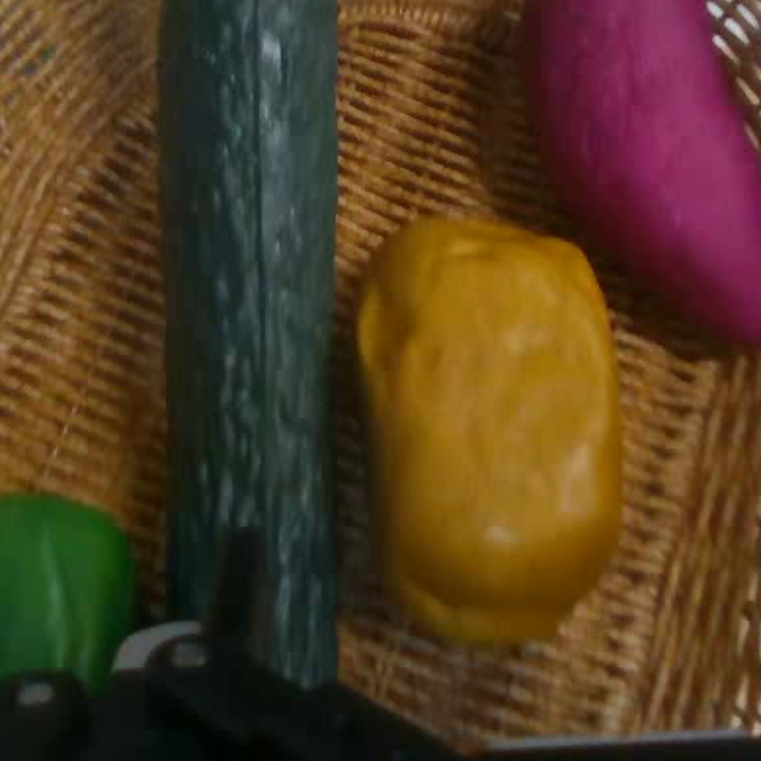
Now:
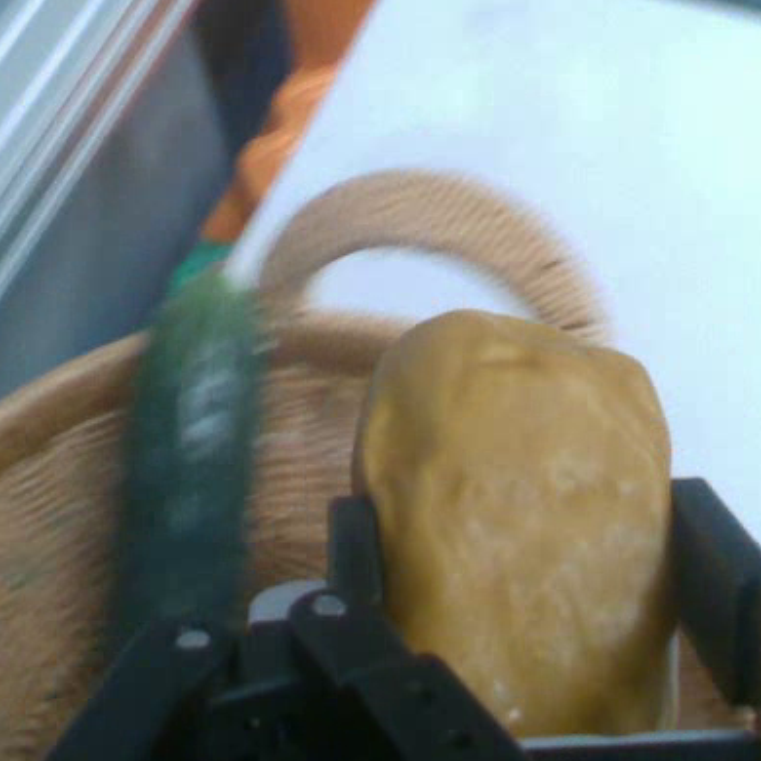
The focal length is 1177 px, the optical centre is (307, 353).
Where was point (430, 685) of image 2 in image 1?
on the gripper
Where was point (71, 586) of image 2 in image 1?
[103, 61]
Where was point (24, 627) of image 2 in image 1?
[48, 110]
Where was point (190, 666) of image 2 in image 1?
on the gripper
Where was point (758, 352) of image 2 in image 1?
out of view
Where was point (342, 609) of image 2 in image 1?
on the gripper
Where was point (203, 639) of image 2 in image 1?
on the gripper
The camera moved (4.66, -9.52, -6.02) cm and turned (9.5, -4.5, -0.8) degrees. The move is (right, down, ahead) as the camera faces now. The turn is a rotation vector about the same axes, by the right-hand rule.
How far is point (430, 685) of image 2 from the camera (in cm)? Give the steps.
In image 1: it moves with the camera, so can't triangulate
Depth by eye ≈ 11.1 cm
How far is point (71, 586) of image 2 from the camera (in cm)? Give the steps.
In image 1: (103, 61)
Lens distortion: small
Corrected for the turn = (103, 61) rotated by (-9.5, 4.5, 0.8) degrees = (204, 262)
Parallax in y = 262 − 586 = -324 px
Pixels from centre = 262 − 353 = -91 px
Depth = (focal length × move down − pixels from centre × move ahead) / parallax = (1177 × (-9.52) − (-91) × (-6.02)) / (-324) = (-11205.04 − 547.82) / (-324) = -11752.86 / (-324) = 36.3 cm
